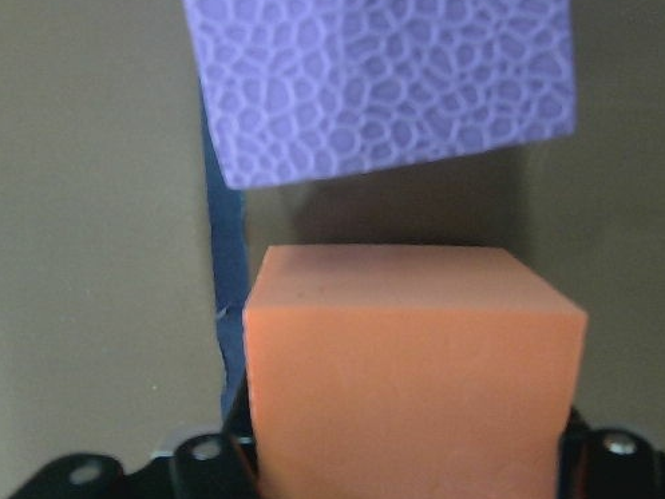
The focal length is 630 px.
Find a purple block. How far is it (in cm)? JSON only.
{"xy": [365, 43], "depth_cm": 9.7}
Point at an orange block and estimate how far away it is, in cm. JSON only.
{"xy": [412, 369], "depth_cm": 11.5}
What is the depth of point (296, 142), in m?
0.10
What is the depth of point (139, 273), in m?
0.17
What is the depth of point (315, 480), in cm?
12.1
